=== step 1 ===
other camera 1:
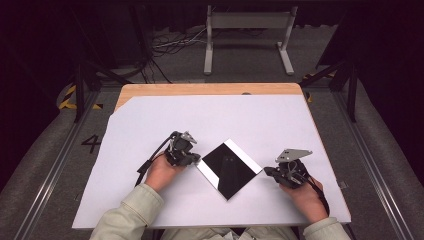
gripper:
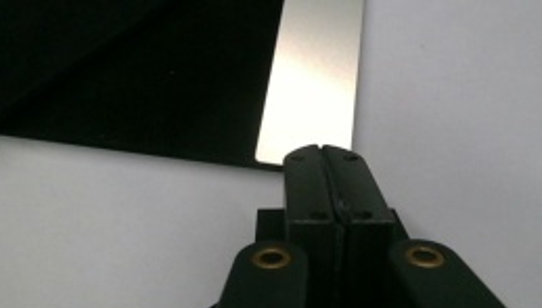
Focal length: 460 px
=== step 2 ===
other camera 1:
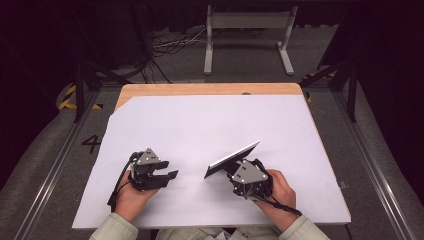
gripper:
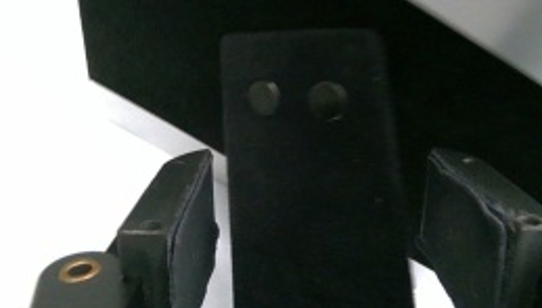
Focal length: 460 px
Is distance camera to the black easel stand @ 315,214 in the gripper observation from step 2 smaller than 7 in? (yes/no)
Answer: Yes.
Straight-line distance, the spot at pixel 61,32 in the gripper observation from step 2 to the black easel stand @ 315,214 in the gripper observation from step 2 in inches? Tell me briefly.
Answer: It comes to 6.3 in.
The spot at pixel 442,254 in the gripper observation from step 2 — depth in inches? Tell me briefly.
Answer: Depth: 3.6 in.
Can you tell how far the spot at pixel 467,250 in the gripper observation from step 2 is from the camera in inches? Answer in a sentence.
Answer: The camera is 3.2 in from the spot at pixel 467,250 in the gripper observation from step 2.
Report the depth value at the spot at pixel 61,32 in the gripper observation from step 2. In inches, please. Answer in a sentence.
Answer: The spot at pixel 61,32 in the gripper observation from step 2 sits about 7.7 in away.
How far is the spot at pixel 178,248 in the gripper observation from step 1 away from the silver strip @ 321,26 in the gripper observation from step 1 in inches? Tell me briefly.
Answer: Roughly 3.6 in in a straight line.
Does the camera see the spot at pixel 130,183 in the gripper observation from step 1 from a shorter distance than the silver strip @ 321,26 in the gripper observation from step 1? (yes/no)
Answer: Yes.
